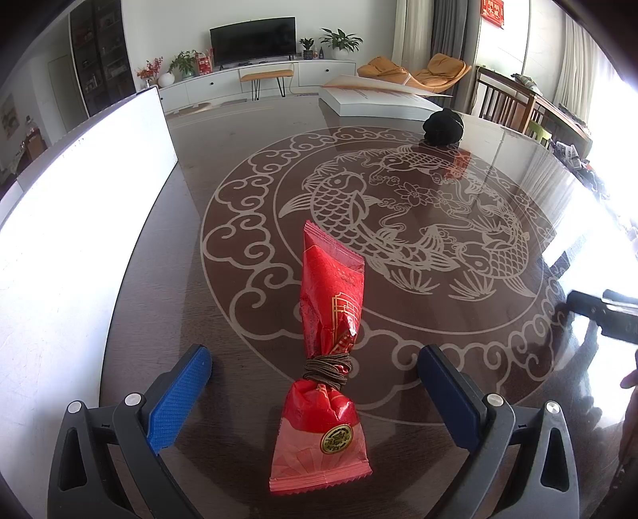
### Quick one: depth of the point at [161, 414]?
~0.061 m

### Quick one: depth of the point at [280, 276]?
~0.143 m

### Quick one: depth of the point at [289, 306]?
~0.132 m

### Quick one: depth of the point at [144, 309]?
~0.129 m

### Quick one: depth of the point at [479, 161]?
~0.249 m

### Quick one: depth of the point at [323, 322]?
~0.098 m

